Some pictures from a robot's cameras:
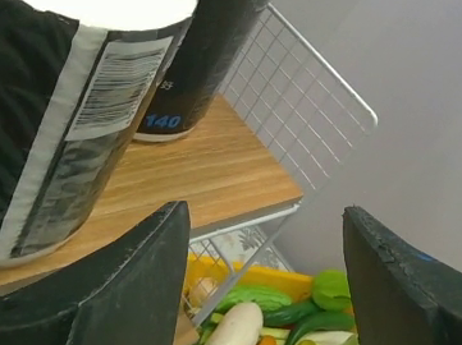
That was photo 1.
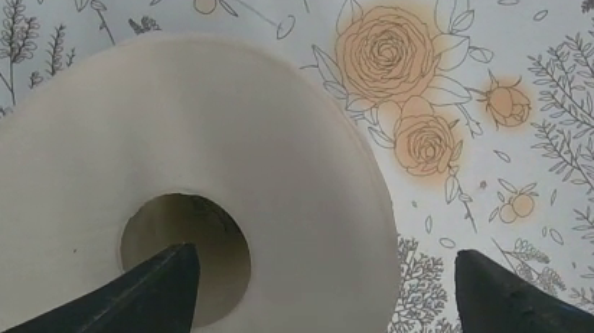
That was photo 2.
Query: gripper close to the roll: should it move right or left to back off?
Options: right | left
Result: right
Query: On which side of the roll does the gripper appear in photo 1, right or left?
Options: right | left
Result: right
